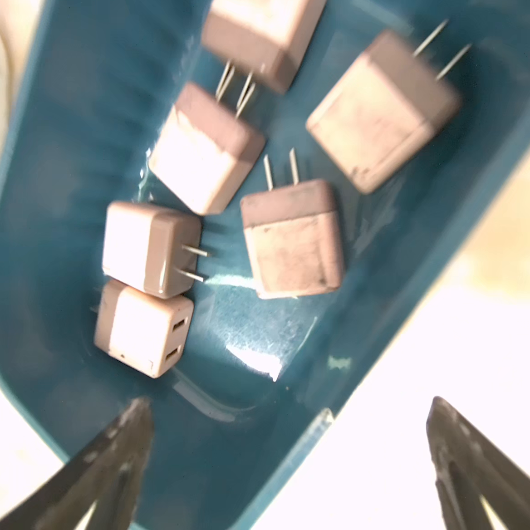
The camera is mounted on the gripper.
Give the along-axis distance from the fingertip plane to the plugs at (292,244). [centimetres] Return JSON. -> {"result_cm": 5.9}
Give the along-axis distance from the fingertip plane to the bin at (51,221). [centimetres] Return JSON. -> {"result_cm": 8.6}
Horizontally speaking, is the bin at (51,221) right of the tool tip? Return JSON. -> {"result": false}
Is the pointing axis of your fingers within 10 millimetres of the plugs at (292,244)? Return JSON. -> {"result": false}
